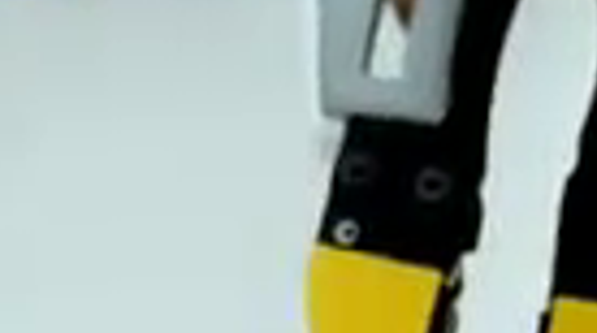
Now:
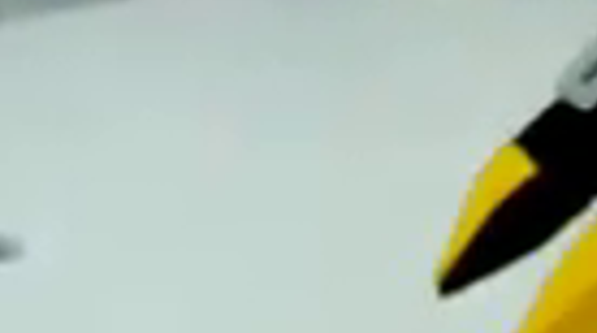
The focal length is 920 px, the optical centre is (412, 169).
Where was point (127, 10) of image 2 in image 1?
out of view
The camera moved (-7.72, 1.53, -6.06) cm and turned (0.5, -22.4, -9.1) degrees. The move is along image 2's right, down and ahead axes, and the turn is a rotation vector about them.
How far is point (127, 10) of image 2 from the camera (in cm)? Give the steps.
In image 1: out of view, so can't triangulate
Depth ≈ 110.4 cm
